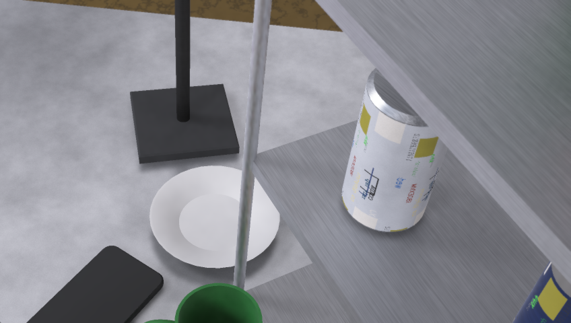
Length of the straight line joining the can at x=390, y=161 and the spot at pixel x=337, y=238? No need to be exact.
about 8cm
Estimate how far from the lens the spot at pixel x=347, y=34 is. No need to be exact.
about 42cm
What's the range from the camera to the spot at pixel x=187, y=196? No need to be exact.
about 86cm
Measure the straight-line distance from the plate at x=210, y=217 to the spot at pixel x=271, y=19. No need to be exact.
about 189cm
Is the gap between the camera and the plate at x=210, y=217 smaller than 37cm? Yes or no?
no
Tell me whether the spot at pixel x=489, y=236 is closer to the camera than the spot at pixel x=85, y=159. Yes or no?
yes
